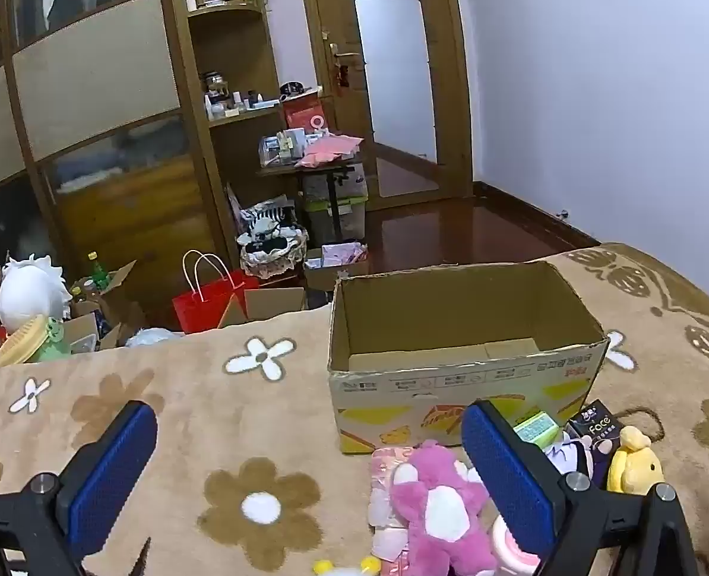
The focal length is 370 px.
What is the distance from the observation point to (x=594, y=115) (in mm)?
1200

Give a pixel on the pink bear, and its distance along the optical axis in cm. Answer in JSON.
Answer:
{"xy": [440, 517], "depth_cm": 21.1}

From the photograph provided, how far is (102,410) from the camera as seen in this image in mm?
374

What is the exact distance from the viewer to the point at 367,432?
0.30 meters

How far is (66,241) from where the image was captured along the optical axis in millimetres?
1147

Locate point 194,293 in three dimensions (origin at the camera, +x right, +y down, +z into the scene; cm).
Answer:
(-42.7, 1.3, 91.7)

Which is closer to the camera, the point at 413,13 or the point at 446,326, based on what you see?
the point at 446,326

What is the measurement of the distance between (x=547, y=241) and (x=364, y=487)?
177.5 cm

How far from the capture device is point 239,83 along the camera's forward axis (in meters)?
1.29

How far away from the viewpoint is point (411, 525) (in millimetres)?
217

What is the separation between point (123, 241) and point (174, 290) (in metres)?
0.31

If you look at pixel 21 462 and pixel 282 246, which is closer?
pixel 21 462

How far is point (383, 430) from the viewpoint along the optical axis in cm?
29.9

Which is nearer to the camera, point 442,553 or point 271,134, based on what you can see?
point 442,553

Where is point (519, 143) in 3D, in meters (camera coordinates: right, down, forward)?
(0.923, -0.788, 1.762)

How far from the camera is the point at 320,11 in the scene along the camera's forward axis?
4.938ft

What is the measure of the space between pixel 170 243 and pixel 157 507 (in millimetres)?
1275

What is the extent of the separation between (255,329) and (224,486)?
0.26 metres
